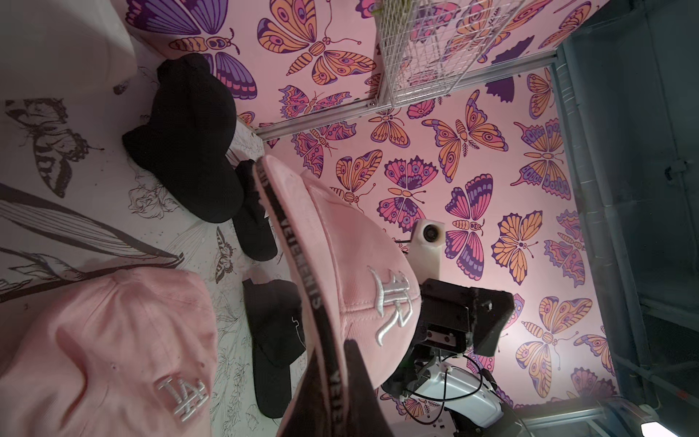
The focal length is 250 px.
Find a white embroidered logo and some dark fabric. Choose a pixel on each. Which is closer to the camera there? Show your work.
White embroidered logo: pixel (193, 393), depth ≈ 21.9 cm
Dark fabric: pixel (253, 229), depth ≈ 51.1 cm
Comparison: 21.9 < 51.1
Closer to the camera: white embroidered logo
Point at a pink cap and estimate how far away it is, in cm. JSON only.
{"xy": [113, 367], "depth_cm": 17.8}
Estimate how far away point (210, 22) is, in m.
0.37
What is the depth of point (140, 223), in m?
0.27
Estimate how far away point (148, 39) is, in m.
0.36
